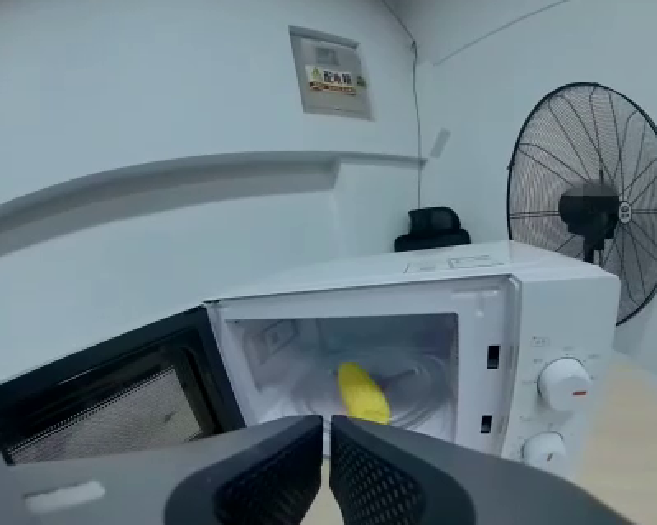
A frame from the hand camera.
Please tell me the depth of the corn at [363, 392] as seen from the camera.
Around 298 millimeters

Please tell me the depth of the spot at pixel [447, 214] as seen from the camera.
Around 1398 millimeters

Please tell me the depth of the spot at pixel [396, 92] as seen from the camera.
Around 1406 millimeters

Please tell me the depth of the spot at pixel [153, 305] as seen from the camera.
Around 926 millimeters

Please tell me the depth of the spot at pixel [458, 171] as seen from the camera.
Around 1392 millimeters

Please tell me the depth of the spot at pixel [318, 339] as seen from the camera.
Around 555 millimeters

